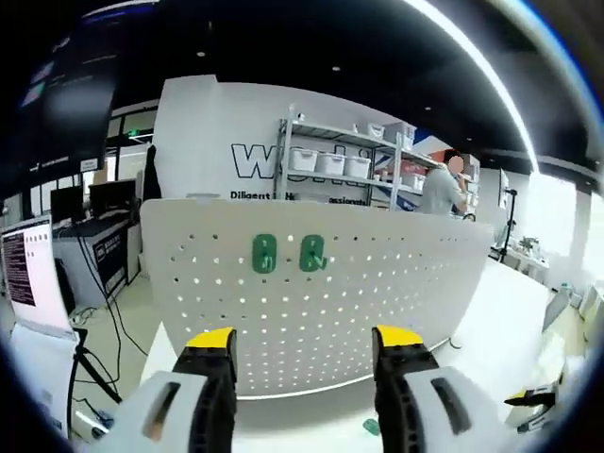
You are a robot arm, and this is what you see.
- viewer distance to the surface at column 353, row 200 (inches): 121
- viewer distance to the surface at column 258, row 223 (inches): 8
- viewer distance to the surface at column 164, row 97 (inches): 69
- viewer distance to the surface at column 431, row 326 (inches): 14
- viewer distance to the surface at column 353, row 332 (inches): 11
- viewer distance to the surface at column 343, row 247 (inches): 9
